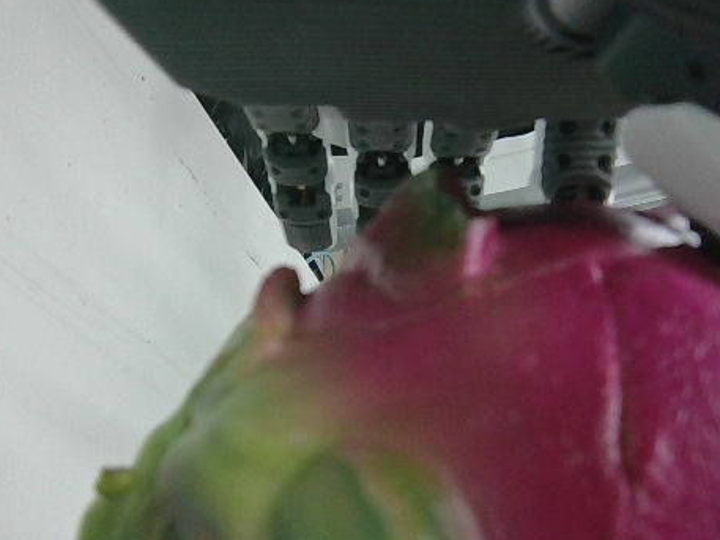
Along the viewing direction, how far away is point (229, 251)?
818 mm
How far are the fruit at (556, 462) and point (567, 403) from each other?
6 mm
distance from camera to the fruit at (556, 462)?
75 mm
